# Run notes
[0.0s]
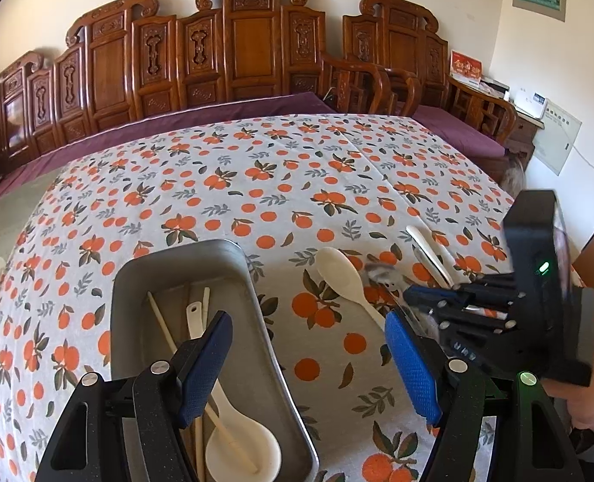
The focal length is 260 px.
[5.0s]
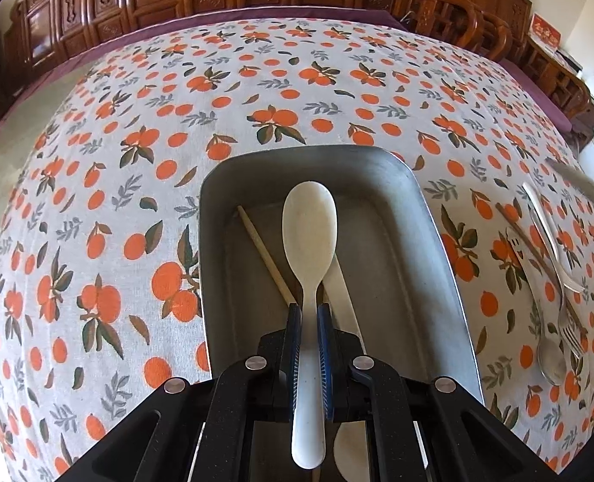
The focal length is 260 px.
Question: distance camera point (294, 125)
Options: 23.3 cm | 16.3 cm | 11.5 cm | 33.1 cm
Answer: 23.3 cm

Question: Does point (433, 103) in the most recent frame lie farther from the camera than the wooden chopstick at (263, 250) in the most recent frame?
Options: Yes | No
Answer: Yes

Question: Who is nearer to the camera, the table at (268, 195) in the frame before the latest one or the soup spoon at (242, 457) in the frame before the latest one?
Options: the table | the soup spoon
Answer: the soup spoon

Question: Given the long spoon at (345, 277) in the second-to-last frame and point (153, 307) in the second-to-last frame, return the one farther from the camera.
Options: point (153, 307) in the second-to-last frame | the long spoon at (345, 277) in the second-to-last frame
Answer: the long spoon at (345, 277) in the second-to-last frame

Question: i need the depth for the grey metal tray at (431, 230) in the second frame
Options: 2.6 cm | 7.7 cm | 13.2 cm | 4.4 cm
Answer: 13.2 cm

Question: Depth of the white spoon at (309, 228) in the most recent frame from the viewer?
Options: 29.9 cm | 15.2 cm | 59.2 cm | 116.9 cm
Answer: 15.2 cm

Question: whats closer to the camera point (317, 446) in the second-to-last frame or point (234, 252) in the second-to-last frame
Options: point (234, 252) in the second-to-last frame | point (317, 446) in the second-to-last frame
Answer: point (317, 446) in the second-to-last frame

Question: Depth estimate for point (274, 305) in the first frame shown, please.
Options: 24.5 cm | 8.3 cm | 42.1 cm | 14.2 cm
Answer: 24.5 cm

